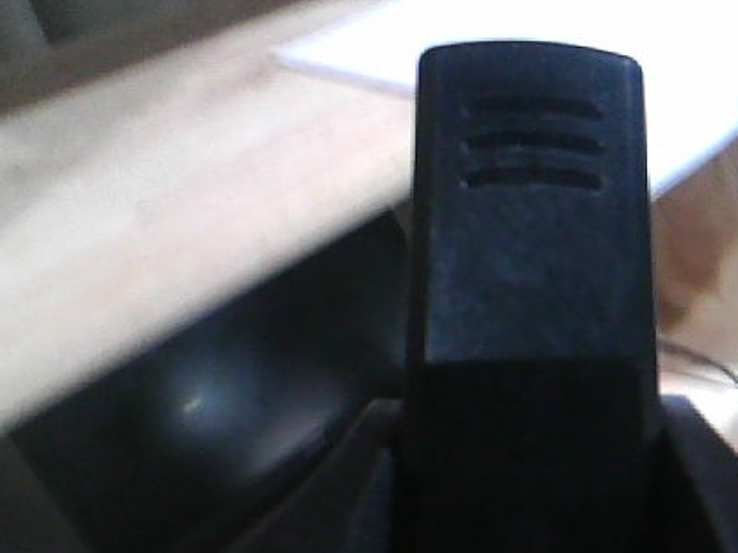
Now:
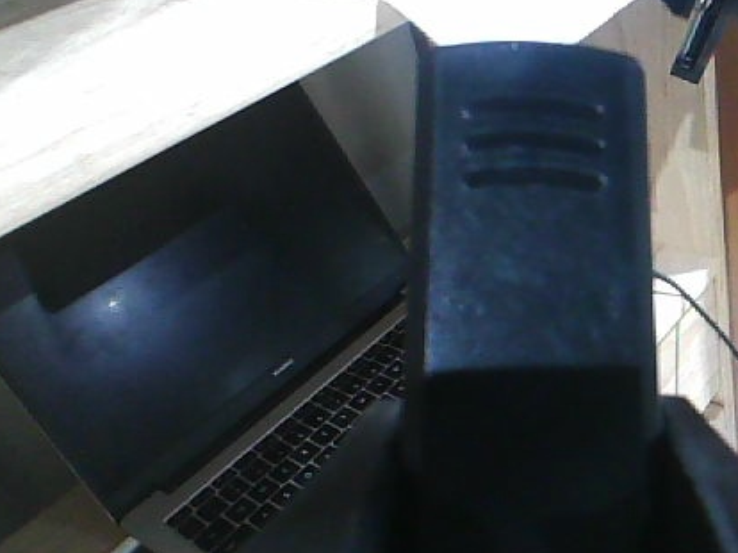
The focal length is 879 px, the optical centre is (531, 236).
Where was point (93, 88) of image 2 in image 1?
[149, 204]
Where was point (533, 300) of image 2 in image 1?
moved
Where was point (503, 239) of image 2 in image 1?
moved
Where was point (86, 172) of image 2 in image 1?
[138, 326]
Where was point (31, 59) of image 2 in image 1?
[80, 149]
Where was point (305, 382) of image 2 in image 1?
hidden
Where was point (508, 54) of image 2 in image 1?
moved
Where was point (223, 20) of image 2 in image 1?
[293, 119]
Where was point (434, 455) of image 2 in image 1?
on the gripper
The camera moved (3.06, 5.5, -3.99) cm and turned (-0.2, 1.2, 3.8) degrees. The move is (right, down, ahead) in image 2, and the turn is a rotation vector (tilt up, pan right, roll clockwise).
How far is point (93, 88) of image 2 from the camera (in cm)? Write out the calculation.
Match in image 1: (149, 204)
Lens distortion: small
Corrected for the turn = (149, 204) rotated by (0.2, -1.2, -3.8) degrees = (125, 227)
Parallax in y = 227 - 88 = 139 px
Pixels from centre = 227 - 236 = -9 px
Depth = (focal length × move down - pixels from centre × move ahead) / parallax = (879 × 5.5 - (-9) × (-3.99)) / 139 = (4834.5 - 35.91) / 139 = 4798.59 / 139 = 34.5 cm
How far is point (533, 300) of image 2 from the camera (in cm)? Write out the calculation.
Match in image 1: it moved, so can't triangulate
Depth by eye ≈ 9.4 cm
